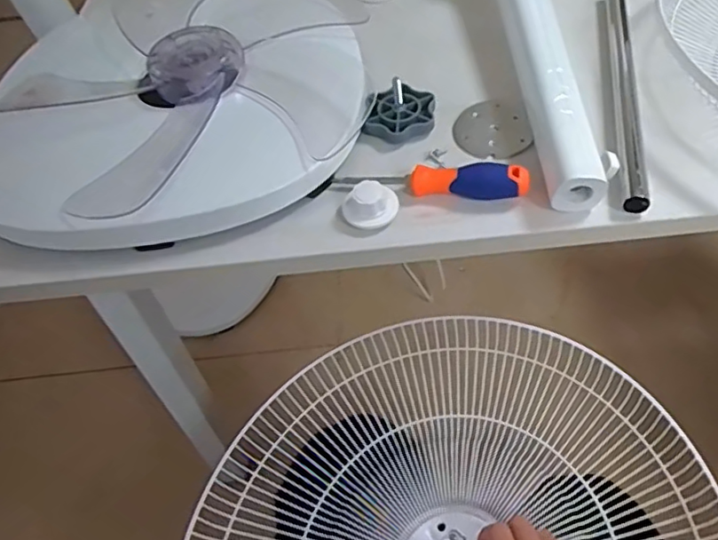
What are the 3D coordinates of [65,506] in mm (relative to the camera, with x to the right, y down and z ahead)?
(-561, 455, 1271)

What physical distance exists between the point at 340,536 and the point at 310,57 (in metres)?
0.469

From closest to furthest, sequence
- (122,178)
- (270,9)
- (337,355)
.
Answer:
(122,178) < (337,355) < (270,9)

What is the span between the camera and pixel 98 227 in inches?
20.36

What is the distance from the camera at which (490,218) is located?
1.730 ft

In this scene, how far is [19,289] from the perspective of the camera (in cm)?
55.0

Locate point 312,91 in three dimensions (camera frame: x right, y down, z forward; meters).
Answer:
(-0.045, -0.180, 0.597)

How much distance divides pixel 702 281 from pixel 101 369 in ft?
4.389

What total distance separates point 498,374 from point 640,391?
0.454 feet

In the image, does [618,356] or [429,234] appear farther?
[618,356]

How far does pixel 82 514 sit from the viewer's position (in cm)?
126.7

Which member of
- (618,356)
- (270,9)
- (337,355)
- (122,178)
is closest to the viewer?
(122,178)

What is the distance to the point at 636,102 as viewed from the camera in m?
0.563

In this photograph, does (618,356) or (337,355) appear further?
(618,356)

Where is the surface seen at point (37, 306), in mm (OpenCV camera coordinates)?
(-650, 71, 1323)

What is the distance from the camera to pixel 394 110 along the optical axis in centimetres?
59.4

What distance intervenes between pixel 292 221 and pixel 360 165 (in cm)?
8.8

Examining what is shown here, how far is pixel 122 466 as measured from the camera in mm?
1302

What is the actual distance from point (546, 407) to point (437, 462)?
0.120 m

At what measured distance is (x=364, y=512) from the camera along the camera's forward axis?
56.0 centimetres

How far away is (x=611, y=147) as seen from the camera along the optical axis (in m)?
0.536

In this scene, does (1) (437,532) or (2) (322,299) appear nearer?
(1) (437,532)

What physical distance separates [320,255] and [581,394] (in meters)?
0.281
